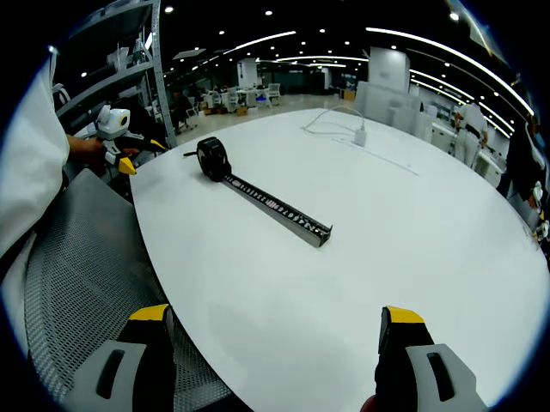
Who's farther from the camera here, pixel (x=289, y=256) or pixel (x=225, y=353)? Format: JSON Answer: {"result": "pixel (x=289, y=256)"}
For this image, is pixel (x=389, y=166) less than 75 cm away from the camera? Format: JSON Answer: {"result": true}
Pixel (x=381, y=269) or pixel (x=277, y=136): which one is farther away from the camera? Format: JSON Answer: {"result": "pixel (x=277, y=136)"}
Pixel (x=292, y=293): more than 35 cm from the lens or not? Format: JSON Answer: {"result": false}
